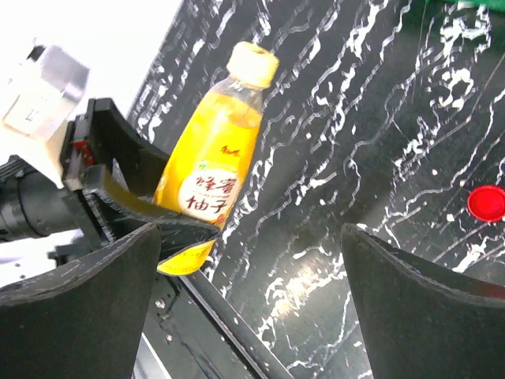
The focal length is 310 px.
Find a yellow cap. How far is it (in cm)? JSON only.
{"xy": [253, 65], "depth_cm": 19.8}
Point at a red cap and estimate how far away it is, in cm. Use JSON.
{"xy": [486, 200], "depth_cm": 28.6}
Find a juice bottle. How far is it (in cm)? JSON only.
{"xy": [203, 175], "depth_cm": 22.9}
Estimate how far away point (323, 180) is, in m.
0.387
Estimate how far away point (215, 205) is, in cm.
24.8
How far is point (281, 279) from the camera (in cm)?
40.1
